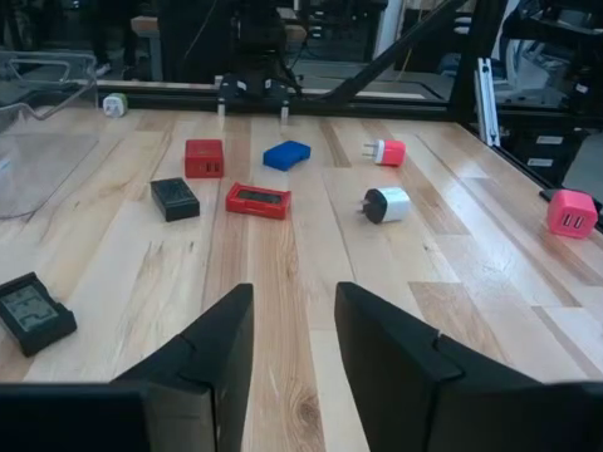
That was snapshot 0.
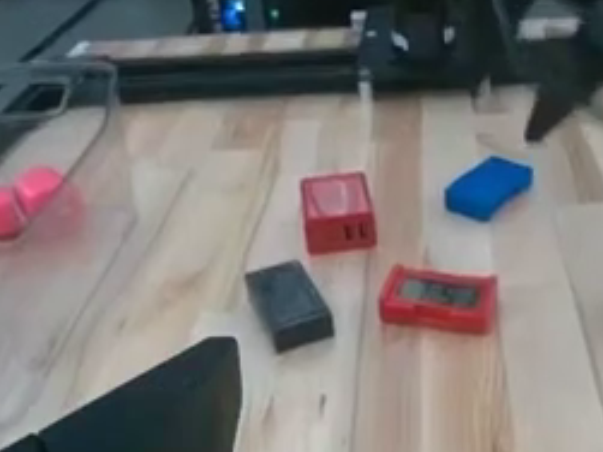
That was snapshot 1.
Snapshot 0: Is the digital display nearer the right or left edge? left
